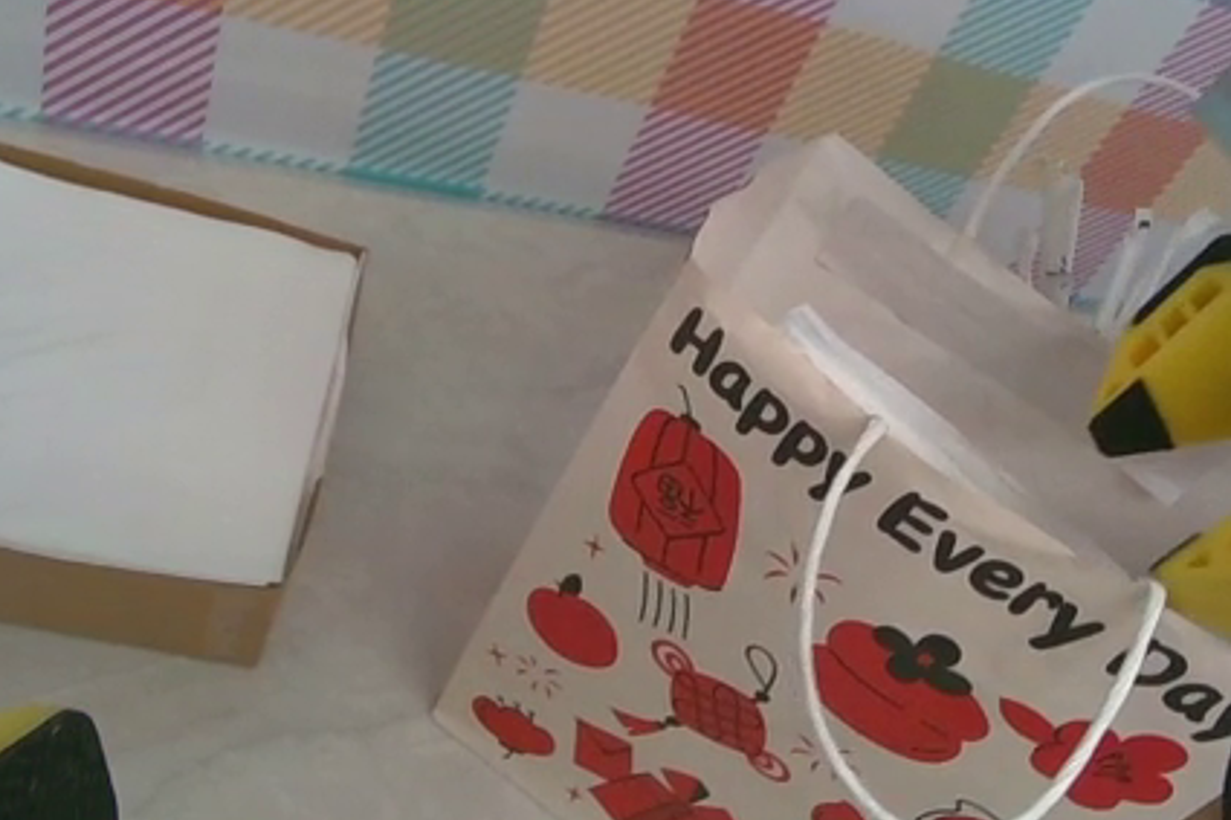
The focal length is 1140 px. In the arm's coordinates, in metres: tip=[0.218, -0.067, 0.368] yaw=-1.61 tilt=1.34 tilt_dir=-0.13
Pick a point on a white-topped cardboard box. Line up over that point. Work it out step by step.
White-topped cardboard box: at (47, 401)
Going straight down, the gripper lands: below the image
Error right in the image ≈ -0.139 m
Error up in the image ≈ 0.273 m
Image right, in the arm's axes = (cos(yaw), sin(yaw)) = (cos(-1.61), sin(-1.61)) = (-0.039, -0.999)
Image up, in the arm's axes = (-sin(yaw), cos(yaw)) = (0.999, -0.039)
Move = error right × image right + error up × image up = -0.139 × (-0.039, -0.999) + 0.273 × (0.999, -0.039) = (0.278, 0.128) m
Target = tip + move = (0.218, -0.067) + (0.278, 0.128) = (0.496, 0.061) m
Distance to move = √(0.278² + 0.128²) = 0.306 m
Lined up before the move (within 0.02 m)? 0.306 ≥ 0.02, so no
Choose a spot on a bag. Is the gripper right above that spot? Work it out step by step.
Bag: at (627, 676)
Going straight down, the gripper lands: below the image
Error right in the image ≈ 0.088 m
Error up in the image ≈ 0.178 m
Image right, in the arm's axes = (cos(yaw), sin(yaw)) = (cos(-1.61), sin(-1.61)) = (-0.039, -0.999)
Image up, in the arm's axes = (-sin(yaw), cos(yaw)) = (0.999, -0.039)
Move = error right × image right + error up × image up = 0.088 × (-0.039, -0.999) + 0.178 × (0.999, -0.039) = (0.174, -0.095) m
Target = tip + move = (0.218, -0.067) + (0.174, -0.095) = (0.392, -0.162) m
Distance to move = √(0.174² + (-0.095)²) = 0.198 m
Lined up (within 0.02 m)? 0.198 ≥ 0.02, so no
